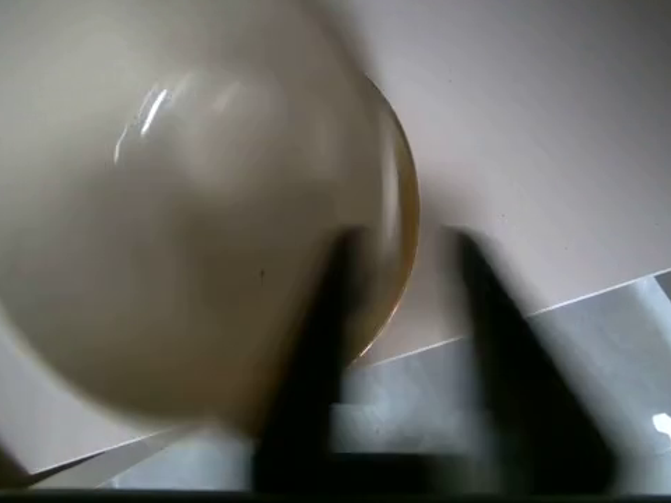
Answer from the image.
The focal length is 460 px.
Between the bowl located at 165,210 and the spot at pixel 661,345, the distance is 21 inches.
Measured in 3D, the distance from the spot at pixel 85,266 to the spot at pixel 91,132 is 2 inches.
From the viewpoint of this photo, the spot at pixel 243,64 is 7 inches away.
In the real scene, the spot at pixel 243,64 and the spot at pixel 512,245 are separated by 5 inches, point to point.
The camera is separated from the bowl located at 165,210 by 7 inches.
